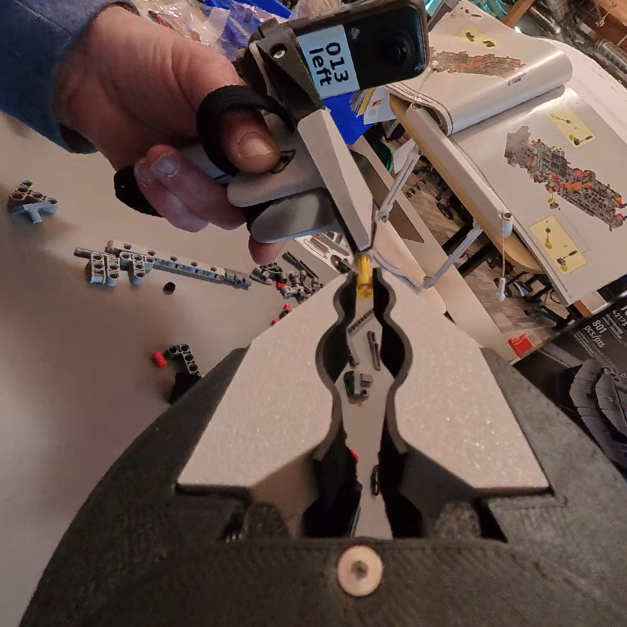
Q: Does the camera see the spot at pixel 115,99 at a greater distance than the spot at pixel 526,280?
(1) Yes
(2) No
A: (2)
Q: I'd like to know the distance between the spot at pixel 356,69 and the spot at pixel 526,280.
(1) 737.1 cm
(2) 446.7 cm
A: (2)
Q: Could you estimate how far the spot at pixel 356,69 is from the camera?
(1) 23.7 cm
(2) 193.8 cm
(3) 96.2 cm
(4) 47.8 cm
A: (1)
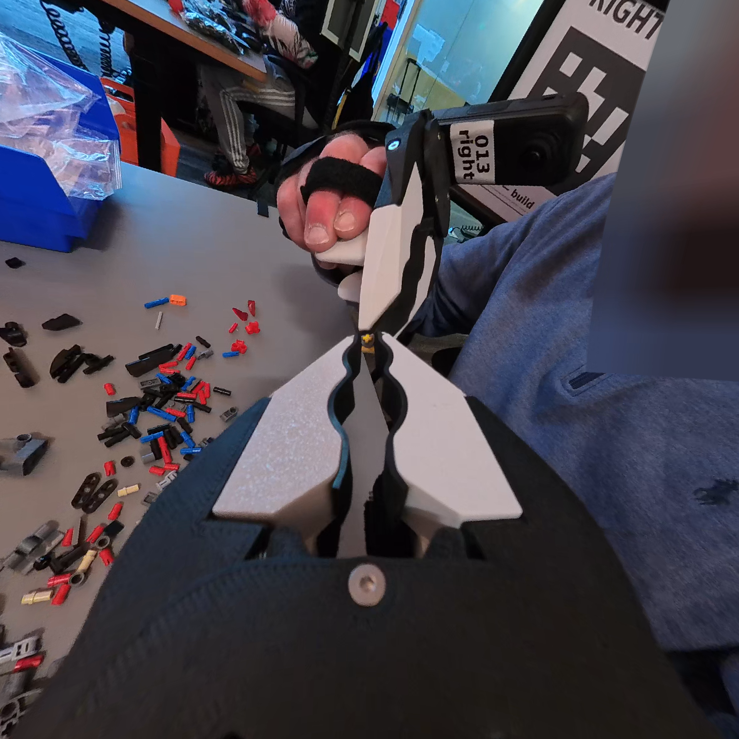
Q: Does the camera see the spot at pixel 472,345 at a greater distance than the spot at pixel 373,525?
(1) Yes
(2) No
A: (1)
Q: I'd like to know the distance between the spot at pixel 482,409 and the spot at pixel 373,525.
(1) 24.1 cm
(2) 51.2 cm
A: (1)
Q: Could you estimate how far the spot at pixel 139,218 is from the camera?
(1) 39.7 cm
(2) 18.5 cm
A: (1)
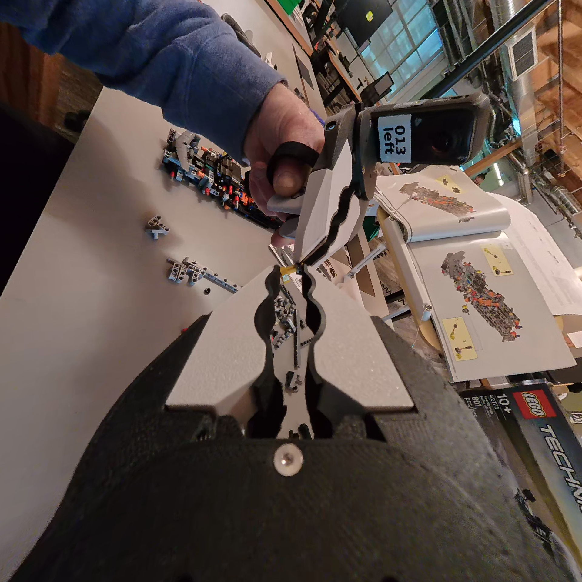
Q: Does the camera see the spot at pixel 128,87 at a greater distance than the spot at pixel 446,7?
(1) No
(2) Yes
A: (1)
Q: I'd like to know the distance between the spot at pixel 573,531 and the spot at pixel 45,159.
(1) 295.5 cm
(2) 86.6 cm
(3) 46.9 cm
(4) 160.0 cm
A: (2)
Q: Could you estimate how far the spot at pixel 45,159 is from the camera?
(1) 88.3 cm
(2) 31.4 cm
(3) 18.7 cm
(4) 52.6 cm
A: (2)
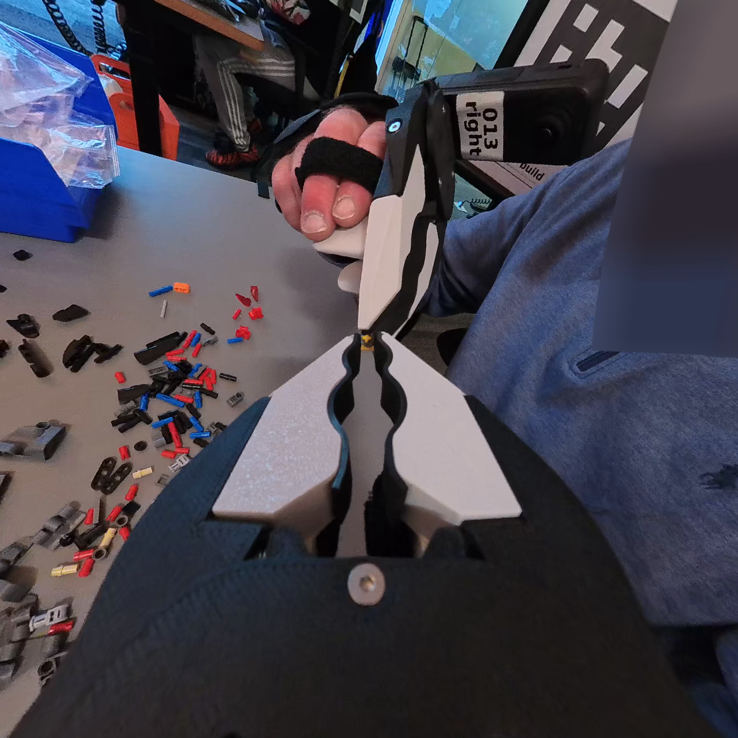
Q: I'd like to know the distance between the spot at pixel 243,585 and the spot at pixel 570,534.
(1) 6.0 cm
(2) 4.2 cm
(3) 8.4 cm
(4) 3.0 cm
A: (1)
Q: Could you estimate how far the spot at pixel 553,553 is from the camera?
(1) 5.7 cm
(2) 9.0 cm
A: (1)
